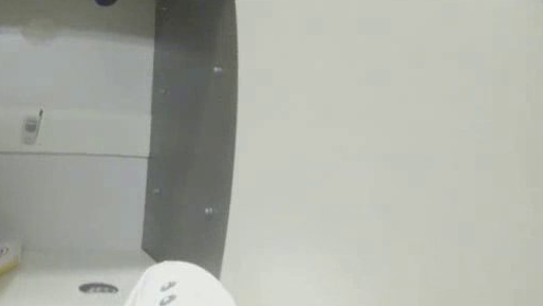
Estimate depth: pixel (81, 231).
Depth: 17.2 in.
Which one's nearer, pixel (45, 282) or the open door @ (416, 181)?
The open door @ (416, 181).
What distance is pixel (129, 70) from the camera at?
About 19.5 in from the camera.
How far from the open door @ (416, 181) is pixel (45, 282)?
14.2 in
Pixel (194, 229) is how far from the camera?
The depth is 13.9 in.
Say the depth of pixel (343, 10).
Close to 8.4 in.
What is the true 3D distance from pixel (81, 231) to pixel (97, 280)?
5.7 in
